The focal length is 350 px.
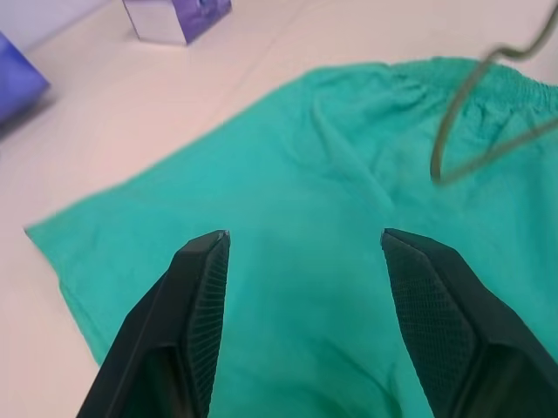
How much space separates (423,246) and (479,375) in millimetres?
31

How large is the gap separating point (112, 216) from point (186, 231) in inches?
2.70

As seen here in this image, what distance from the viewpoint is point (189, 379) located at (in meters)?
0.064

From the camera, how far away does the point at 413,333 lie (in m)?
0.082

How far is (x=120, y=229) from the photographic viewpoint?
25.0 cm

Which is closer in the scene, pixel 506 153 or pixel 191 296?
pixel 191 296

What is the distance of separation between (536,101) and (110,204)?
0.339 meters

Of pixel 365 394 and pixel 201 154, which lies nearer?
pixel 365 394

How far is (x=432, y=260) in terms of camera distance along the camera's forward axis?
74mm

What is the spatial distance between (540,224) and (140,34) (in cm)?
54.2

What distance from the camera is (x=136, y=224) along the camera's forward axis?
25.0 centimetres

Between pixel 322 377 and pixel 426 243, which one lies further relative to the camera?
pixel 322 377

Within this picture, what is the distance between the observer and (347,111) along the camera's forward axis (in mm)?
289

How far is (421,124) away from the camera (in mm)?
267

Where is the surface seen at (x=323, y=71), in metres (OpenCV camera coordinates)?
(0.041, -0.133, 0.331)

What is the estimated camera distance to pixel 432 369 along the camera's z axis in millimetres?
73

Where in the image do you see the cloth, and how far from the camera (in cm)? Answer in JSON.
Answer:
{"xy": [288, 173], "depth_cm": 25.5}

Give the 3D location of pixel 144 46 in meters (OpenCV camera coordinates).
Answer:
(-0.196, -0.237, 0.494)
